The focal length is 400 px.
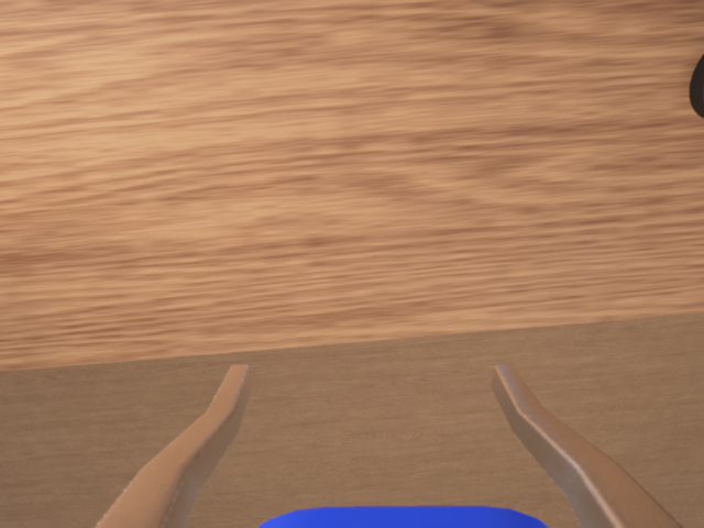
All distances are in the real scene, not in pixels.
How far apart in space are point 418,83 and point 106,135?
318 millimetres

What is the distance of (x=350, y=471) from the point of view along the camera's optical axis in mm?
2114

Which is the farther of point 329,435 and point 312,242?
point 329,435

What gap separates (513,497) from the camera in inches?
89.40

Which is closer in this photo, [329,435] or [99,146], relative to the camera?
[99,146]

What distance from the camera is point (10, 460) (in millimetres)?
1983

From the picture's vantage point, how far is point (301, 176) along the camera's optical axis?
432 millimetres

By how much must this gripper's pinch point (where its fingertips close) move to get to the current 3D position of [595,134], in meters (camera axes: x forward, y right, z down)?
(0.294, 0.251, -0.172)

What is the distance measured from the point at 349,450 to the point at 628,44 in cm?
203.9

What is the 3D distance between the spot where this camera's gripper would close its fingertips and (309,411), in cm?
190.7

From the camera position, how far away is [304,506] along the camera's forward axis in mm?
2240

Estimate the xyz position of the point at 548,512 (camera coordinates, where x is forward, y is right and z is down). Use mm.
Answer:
(2347, 1152, 1456)

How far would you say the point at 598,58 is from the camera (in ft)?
1.275

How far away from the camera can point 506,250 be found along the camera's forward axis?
1.580 ft

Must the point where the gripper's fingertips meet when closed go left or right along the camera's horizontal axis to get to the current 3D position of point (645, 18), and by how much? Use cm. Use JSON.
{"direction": "right", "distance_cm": 26.8}

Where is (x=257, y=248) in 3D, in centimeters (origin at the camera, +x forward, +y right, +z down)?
(46.9, -11.0, -1.9)

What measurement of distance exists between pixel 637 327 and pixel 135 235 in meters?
1.984

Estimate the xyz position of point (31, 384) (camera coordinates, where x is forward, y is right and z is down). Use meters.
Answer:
(1.764, -1.414, 0.531)

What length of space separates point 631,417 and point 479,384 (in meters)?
0.846

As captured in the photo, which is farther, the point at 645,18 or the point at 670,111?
the point at 670,111

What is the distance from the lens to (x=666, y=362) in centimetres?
183.6

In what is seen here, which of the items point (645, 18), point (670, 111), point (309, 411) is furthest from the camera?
point (309, 411)

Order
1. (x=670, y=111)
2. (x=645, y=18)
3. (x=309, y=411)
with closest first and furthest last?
(x=645, y=18), (x=670, y=111), (x=309, y=411)

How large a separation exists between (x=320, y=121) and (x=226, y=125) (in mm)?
96

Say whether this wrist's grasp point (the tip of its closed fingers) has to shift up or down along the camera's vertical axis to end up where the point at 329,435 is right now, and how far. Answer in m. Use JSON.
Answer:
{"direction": "down", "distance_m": 0.811}

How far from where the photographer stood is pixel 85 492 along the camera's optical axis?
2.116m

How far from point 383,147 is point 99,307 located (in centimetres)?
39.8
